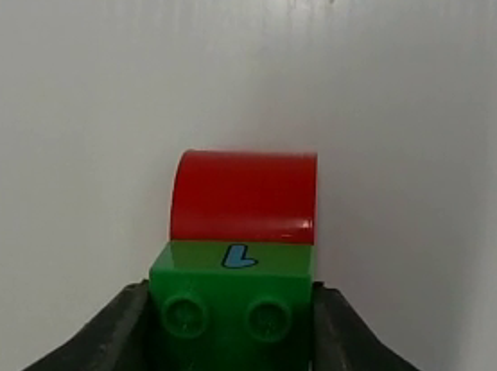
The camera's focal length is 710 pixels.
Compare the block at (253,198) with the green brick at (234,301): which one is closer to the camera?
green brick
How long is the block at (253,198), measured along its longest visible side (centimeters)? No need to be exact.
3
